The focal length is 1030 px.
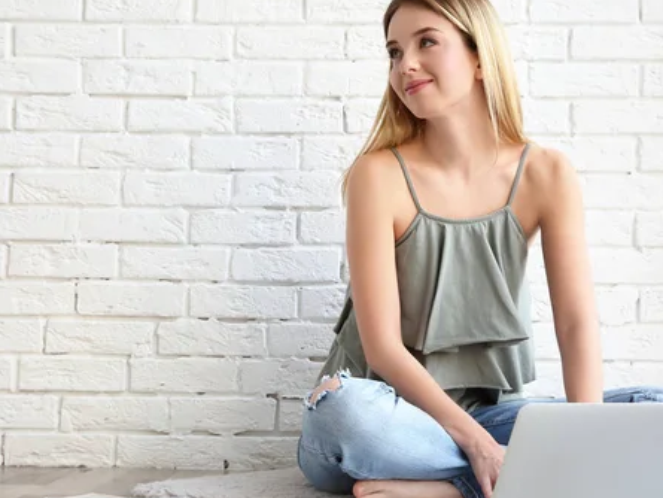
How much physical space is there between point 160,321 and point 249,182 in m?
0.40

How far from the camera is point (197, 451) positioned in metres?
2.45

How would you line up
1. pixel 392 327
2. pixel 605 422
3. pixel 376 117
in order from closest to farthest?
pixel 605 422 → pixel 392 327 → pixel 376 117

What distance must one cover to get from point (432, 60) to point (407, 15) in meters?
0.11

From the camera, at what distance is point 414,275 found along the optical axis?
6.72 feet

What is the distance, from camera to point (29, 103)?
8.27 feet

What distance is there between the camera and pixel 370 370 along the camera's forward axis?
6.71 feet

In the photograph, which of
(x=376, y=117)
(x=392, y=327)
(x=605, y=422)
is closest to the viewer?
(x=605, y=422)

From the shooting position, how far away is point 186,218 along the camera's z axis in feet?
8.15

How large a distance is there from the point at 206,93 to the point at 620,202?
1.03m

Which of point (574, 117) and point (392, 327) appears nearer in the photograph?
point (392, 327)

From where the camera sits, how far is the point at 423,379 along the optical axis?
6.02ft

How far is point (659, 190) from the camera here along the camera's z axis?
2407 millimetres

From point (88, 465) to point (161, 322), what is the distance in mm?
380

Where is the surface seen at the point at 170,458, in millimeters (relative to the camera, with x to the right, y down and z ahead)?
(-383, 499, 2459)

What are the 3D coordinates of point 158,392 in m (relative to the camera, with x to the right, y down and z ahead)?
(-0.41, 0.34, 2.47)

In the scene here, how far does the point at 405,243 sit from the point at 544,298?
0.54 m

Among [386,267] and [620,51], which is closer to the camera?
[386,267]

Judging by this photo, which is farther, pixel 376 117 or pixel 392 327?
pixel 376 117

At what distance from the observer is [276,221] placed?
2.47 meters

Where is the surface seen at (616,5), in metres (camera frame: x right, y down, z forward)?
(0.68, -0.58, 2.43)

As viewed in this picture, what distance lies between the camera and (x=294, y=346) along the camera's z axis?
2450 millimetres

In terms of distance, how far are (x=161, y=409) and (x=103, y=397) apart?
143 millimetres
